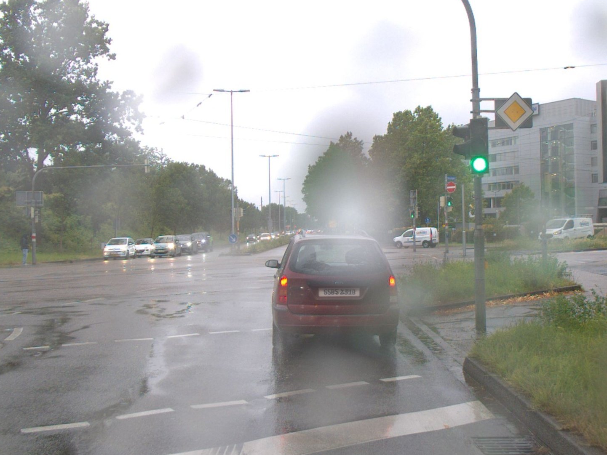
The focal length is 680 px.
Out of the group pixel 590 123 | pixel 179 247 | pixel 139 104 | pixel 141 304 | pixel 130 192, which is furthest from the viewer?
pixel 130 192

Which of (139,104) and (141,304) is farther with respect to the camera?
(139,104)

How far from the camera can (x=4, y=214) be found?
61740 mm

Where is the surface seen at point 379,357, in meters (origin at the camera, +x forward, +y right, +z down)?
(8.11, 0.91, 1.49)

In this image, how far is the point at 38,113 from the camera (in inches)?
2350

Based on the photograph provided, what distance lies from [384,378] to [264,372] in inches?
54.7

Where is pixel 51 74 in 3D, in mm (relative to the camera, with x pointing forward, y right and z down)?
(55418, -20182, -11651)

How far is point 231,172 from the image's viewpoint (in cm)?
4456

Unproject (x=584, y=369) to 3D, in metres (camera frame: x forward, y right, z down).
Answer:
(5.77, 2.42, 1.17)

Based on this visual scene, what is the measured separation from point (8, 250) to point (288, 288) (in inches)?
1725

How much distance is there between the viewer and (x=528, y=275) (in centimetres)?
1428

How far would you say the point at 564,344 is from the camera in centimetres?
683

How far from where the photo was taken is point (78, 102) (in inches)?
2147

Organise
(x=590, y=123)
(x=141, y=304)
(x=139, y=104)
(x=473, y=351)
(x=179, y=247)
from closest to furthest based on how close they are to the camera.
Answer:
1. (x=473, y=351)
2. (x=590, y=123)
3. (x=141, y=304)
4. (x=179, y=247)
5. (x=139, y=104)

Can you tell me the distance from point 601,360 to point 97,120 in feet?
190

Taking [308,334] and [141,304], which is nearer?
[308,334]

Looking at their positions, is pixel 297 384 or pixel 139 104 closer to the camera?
pixel 297 384

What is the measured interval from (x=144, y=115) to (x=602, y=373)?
57579 mm

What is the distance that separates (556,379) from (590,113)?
213 inches

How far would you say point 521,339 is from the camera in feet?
23.6

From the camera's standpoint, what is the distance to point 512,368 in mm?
6559

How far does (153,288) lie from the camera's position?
18.7 m

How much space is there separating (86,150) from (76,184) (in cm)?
411
